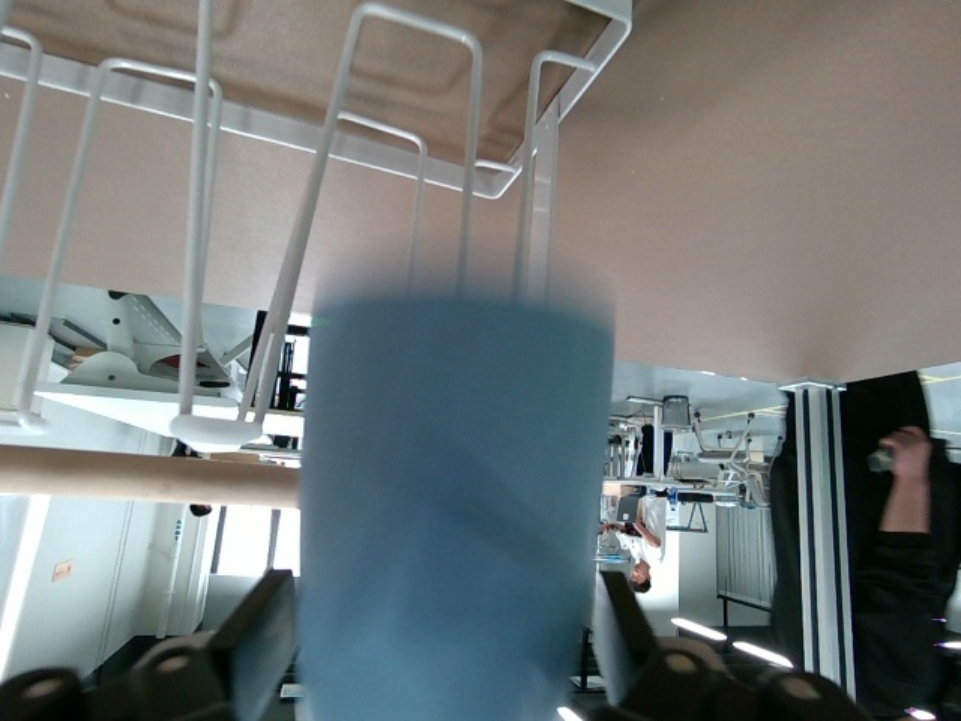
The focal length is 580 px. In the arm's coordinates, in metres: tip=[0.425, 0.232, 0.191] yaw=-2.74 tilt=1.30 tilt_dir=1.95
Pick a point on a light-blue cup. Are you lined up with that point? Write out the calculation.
Light-blue cup: at (452, 497)
Spot straight below the gripper: (491, 23)
Error right in the picture ≈ 0.003 m
Error up in the picture ≈ 0.064 m, after correcting for the viewing angle (in raw pixels, the point is below the landing spot)
Picture right, in the arm's axes = (cos(yaw), sin(yaw)) = (cos(-2.74), sin(-2.74)) = (-0.920, -0.391)
Picture up, in the arm's axes = (-sin(yaw), cos(yaw)) = (0.391, -0.920)
Move = error right · picture right + error up · picture up = 0.003 · (-0.920, -0.391) + 0.064 · (0.391, -0.920) = (0.022, -0.060) m
New position = tip + move = (0.425, 0.232) + (0.022, -0.060) = (0.447, 0.172) m
Length of the move = √(0.022² + (-0.060)²) = 0.064 m
Lined up (within 0.02 m)? 0.064 ≥ 0.02, so no
